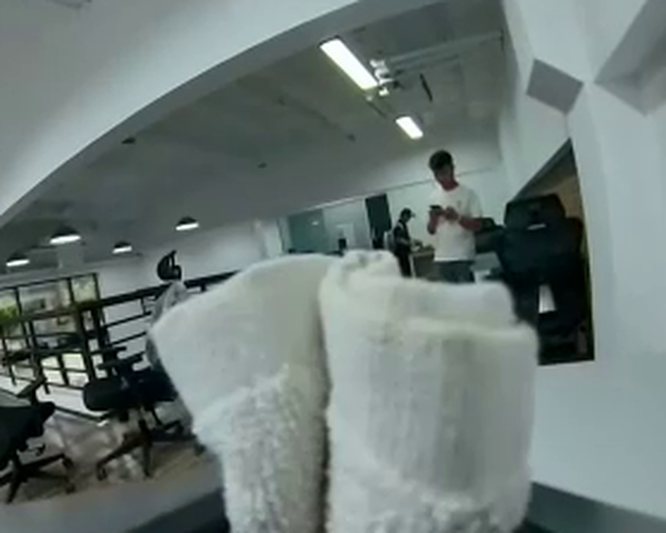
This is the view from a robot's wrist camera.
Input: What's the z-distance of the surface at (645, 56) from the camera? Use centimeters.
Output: Around 78.4 centimeters
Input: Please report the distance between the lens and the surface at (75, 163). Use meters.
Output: Around 2.593 meters
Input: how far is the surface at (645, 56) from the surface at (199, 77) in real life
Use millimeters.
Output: Around 2071 millimeters
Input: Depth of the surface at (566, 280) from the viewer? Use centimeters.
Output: Around 183.8 centimeters
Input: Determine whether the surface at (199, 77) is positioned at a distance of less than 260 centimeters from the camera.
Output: Yes
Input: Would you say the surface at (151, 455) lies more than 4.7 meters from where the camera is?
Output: No
